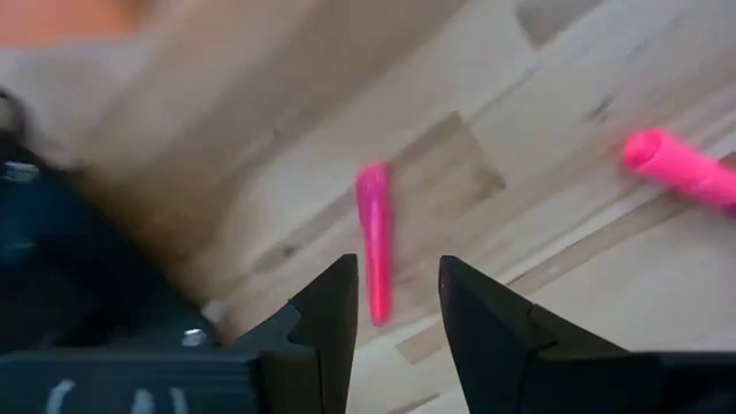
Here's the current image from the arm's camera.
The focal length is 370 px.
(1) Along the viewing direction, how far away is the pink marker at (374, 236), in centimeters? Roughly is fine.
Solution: Roughly 18 cm.
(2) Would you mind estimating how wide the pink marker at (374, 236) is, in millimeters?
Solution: Roughly 15 mm.
